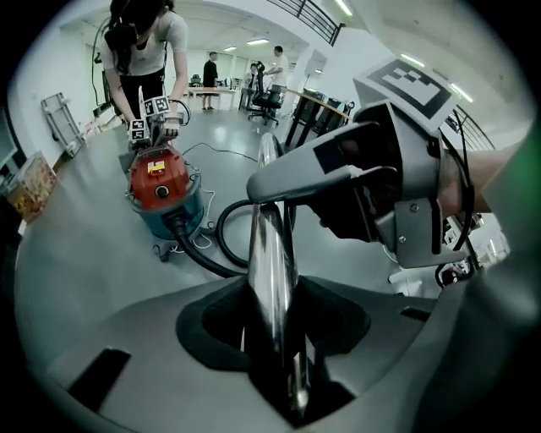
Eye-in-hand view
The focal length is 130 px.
Which object has the greater depth, the spot at 325,249 or the spot at 184,229?
the spot at 325,249

At what distance from the camera does the vacuum cleaner at 160,182 appear? (in mm)
340 millimetres

Distance of the spot at 312,275 from the lens? (in mm)
740 millimetres

I need to know which of the spot at 170,150 and the spot at 215,185 is farther from the camera.
the spot at 215,185

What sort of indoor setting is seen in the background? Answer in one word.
office

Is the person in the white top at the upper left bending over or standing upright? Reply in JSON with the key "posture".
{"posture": "bending over"}

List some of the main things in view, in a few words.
vacuum cleaner, hose, metal tube, people, office chair, desks

